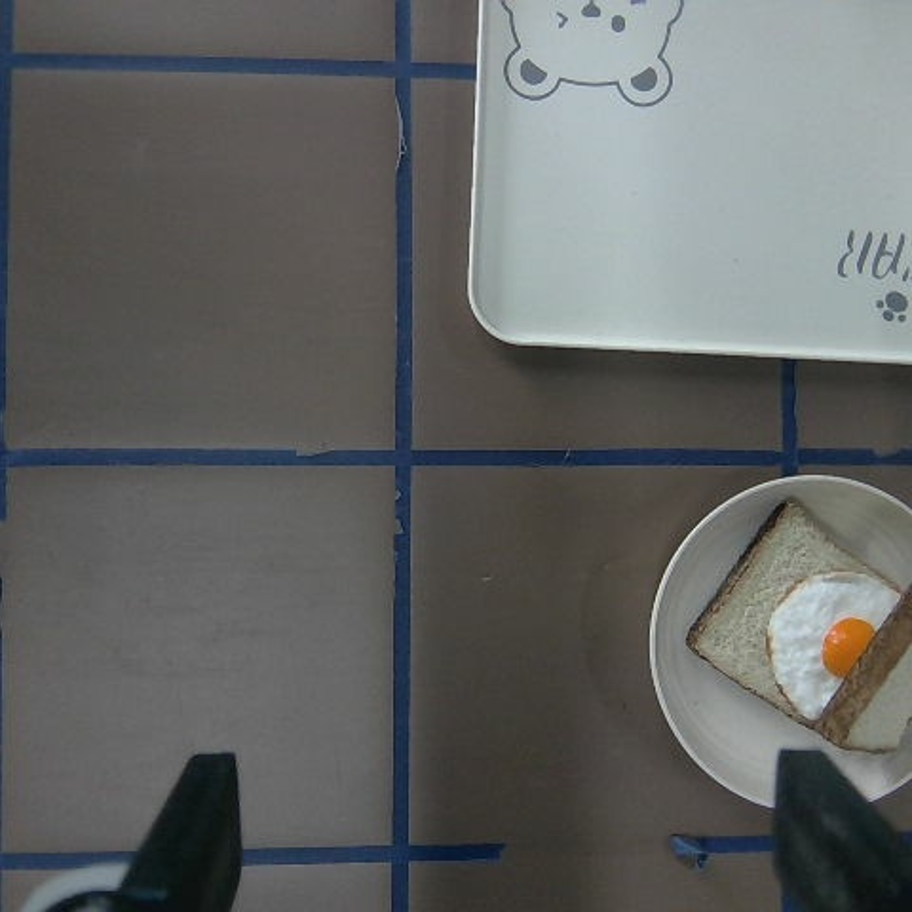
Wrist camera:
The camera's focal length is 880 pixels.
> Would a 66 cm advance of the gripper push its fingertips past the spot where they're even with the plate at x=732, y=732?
yes
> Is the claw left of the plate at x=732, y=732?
yes
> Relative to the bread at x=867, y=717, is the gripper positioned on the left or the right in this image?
left
